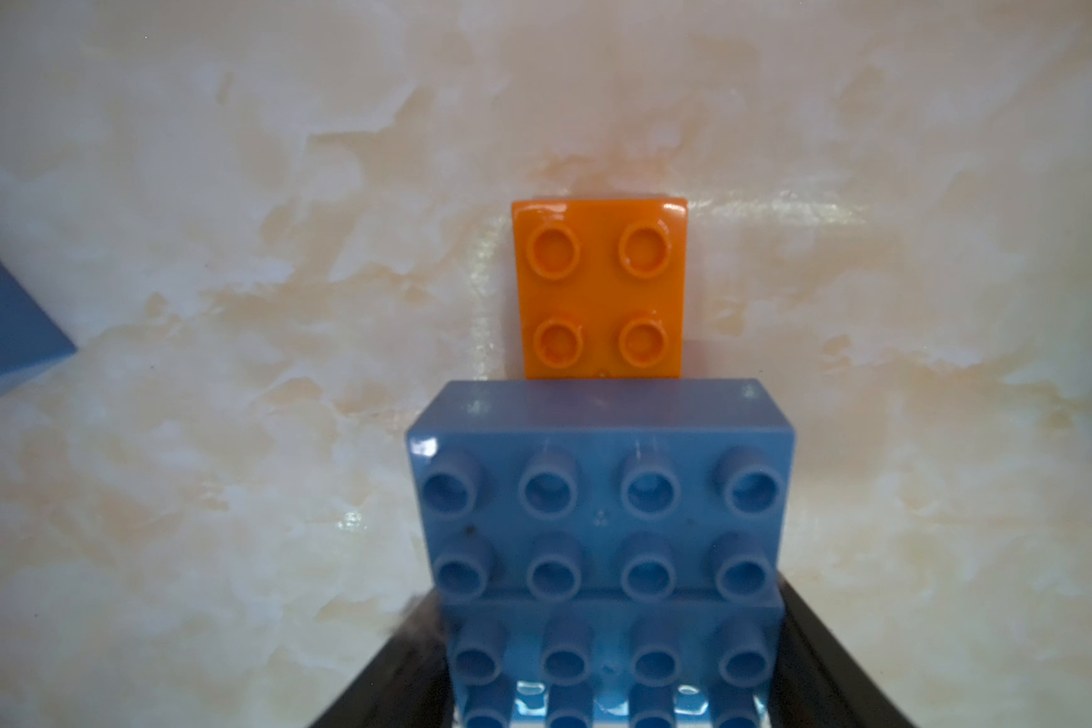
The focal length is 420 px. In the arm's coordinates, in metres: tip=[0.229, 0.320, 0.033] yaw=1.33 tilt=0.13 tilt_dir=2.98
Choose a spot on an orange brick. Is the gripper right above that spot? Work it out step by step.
Orange brick: at (600, 254)
Going straight down, the gripper lands at: (602, 604)
Gap right in the image: about -0.001 m
Gap up in the image: about 0.071 m
Image right, in the arm's axes = (cos(yaw), sin(yaw)) = (cos(1.33), sin(1.33)) = (0.238, 0.971)
Image up, in the arm's axes = (-sin(yaw), cos(yaw)) = (-0.971, 0.238)
Move = gap right * image right + gap up * image up = -0.001 * (0.238, 0.971) + 0.071 * (-0.971, 0.238) = (-0.069, 0.016) m
Target = tip + move = (0.229, 0.320) + (-0.069, 0.016) = (0.160, 0.336) m
Length of the move = sqrt((-0.069)^2 + 0.016^2) = 0.071 m
Lined up (within 0.02 m)? 0.071 >= 0.02, so no
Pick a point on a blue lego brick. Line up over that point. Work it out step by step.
Blue lego brick: at (621, 474)
Going straight down, the gripper lands at: (602, 604)
Gap right in the image: about 0.003 m
Gap up in the image: about 0.040 m
Image right, in the arm's axes = (cos(yaw), sin(yaw)) = (cos(1.33), sin(1.33)) = (0.238, 0.971)
Image up, in the arm's axes = (-sin(yaw), cos(yaw)) = (-0.971, 0.238)
Move = gap right * image right + gap up * image up = 0.003 * (0.238, 0.971) + 0.040 * (-0.971, 0.238) = (-0.038, 0.012) m
Target = tip + move = (0.229, 0.320) + (-0.038, 0.012) = (0.191, 0.332) m
Length of the move = sqrt((-0.038)^2 + 0.012^2) = 0.040 m
Lined up to begin with (within 0.02 m)? 0.040 >= 0.02, so no
